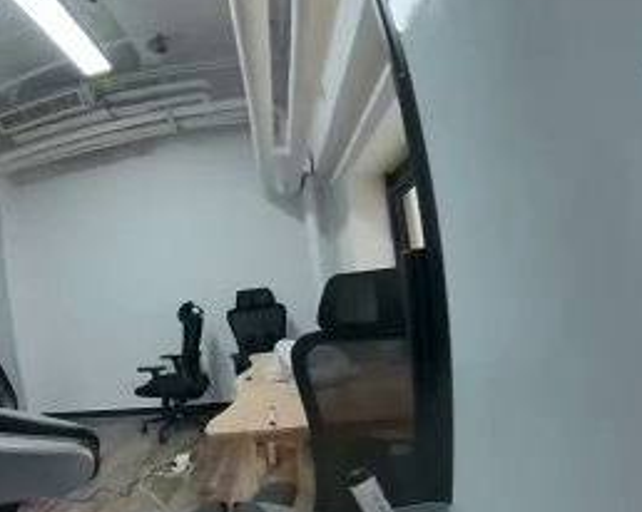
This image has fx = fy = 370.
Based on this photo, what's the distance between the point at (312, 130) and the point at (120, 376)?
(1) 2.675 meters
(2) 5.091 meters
1
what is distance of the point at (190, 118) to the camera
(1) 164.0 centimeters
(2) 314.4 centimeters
2
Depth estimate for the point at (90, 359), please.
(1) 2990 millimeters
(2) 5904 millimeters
1
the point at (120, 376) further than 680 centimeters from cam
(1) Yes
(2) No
2
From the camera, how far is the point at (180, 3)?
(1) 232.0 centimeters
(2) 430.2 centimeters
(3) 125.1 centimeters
1
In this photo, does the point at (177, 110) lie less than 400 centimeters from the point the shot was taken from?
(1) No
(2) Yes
2
